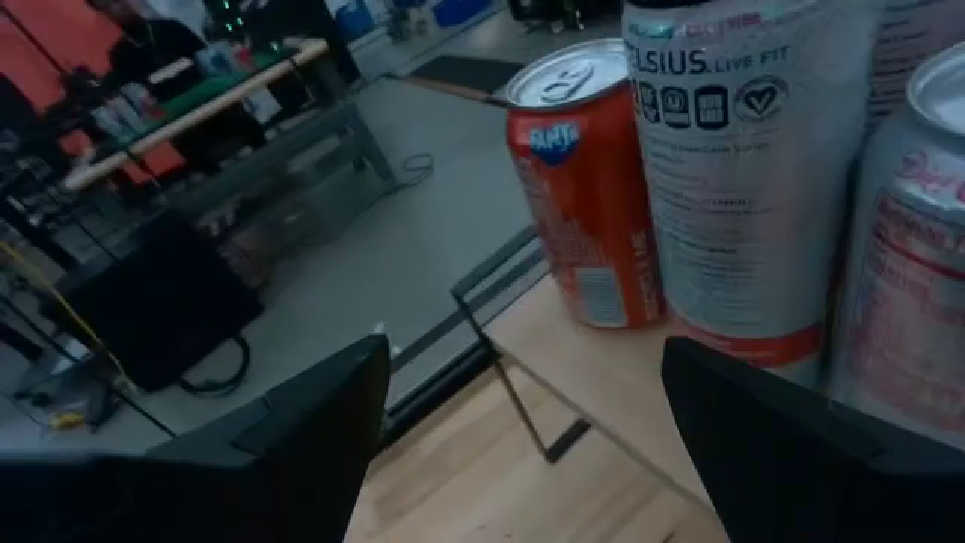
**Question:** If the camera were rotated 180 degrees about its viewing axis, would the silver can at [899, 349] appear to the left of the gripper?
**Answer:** Yes.

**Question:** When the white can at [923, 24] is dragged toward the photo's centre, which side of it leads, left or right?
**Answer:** Left.

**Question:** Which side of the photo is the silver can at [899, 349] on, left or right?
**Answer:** Right.

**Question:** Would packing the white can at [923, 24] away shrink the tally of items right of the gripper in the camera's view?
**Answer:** Yes.

